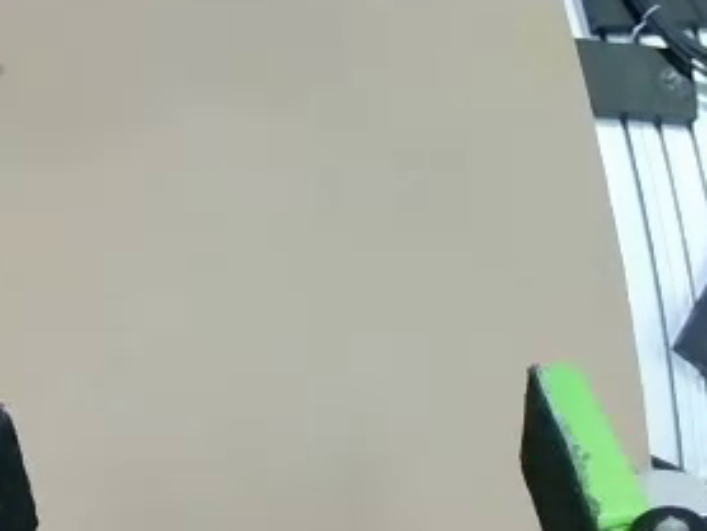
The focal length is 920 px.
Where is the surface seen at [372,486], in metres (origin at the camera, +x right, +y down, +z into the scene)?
(0.012, 0.116, 0.479)

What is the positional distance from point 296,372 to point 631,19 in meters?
0.428

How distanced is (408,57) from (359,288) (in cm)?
14.1

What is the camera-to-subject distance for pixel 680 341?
0.664 metres

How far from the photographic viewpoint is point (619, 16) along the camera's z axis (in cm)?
71.6

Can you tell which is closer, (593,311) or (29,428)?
(29,428)

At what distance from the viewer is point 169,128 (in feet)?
1.662

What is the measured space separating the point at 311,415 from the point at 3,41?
0.922 ft

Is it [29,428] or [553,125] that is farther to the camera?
[553,125]

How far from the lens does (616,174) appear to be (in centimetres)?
69.7

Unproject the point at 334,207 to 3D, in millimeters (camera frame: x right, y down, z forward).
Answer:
(-10, -32, 509)

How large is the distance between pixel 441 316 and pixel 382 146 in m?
0.101

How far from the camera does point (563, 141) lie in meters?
0.537

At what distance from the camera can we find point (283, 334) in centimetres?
49.0

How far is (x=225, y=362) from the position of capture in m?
0.483

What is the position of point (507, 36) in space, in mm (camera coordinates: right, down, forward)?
(97, -136, 547)

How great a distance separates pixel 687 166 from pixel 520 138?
9.58 inches

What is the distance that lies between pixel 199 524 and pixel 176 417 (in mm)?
58

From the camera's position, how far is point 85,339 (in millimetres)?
476

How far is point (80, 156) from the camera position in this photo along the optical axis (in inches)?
19.55
